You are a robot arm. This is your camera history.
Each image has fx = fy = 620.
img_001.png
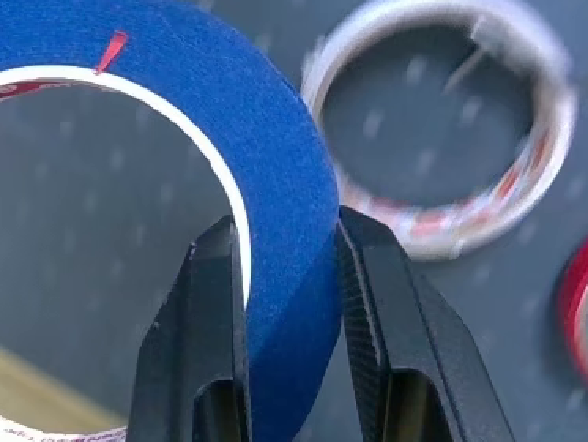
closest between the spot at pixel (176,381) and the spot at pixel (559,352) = the spot at pixel (176,381)
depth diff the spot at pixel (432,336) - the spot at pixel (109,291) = -24.9 centimeters
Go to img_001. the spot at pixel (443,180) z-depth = 29.3 centimeters
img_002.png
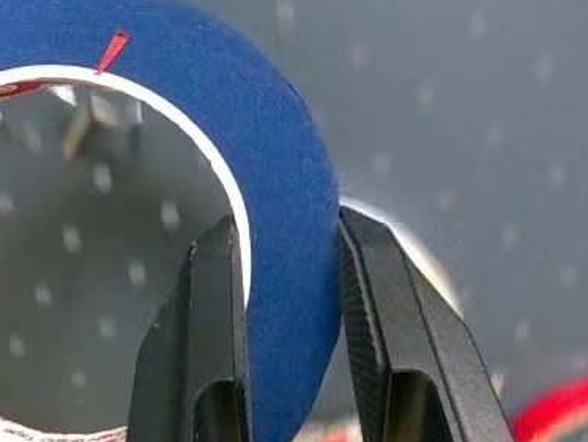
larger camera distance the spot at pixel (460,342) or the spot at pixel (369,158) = the spot at pixel (369,158)
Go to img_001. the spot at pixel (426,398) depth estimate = 8.6 centimeters
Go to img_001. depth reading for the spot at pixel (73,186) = 30.8 centimeters
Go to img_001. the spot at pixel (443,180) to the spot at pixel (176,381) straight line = 22.7 centimeters
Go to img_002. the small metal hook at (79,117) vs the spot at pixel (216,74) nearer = the spot at pixel (216,74)
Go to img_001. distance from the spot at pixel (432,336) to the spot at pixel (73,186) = 25.6 centimeters
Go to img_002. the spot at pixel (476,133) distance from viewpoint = 21.8 centimeters
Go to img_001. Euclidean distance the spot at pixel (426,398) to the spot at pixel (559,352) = 28.2 centimeters
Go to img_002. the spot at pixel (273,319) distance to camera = 11.4 centimeters
